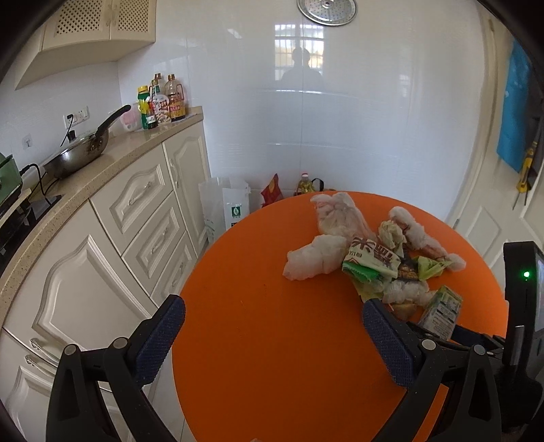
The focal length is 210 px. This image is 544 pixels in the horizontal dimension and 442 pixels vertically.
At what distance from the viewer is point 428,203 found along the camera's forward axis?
3.796 ft

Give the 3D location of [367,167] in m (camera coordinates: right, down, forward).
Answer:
(0.559, -0.347, 1.106)

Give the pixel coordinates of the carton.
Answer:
[442,311]

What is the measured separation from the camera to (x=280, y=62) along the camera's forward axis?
815 millimetres

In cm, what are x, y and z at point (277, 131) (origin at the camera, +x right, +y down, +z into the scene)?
(3.5, -51.6, 106.0)

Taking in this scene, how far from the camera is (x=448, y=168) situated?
0.970 m

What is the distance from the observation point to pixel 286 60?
0.805 m

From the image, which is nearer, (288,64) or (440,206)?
(288,64)

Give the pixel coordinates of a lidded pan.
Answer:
(78,153)

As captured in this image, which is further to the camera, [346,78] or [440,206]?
[440,206]

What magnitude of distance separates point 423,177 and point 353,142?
53.2 cm

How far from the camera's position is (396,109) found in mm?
859

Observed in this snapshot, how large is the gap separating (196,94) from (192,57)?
23.2 cm

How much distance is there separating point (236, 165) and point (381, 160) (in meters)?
0.856

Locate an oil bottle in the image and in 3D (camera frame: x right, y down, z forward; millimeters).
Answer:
[304, 183], at (194, -256, 1220)

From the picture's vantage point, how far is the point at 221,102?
98.5 cm

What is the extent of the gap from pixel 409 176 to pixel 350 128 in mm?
488

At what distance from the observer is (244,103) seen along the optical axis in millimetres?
977

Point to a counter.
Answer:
(101, 167)

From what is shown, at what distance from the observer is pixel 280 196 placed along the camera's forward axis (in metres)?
1.280
